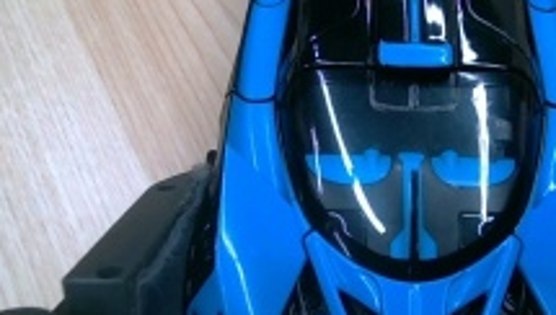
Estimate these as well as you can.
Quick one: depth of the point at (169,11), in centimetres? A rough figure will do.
It's about 15 cm away.
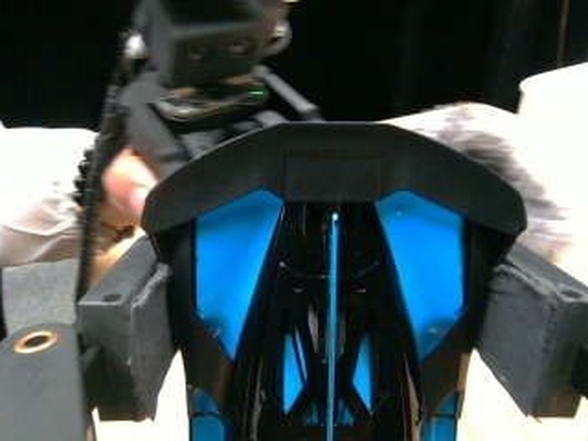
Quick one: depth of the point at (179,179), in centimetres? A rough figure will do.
It's about 7 cm away.
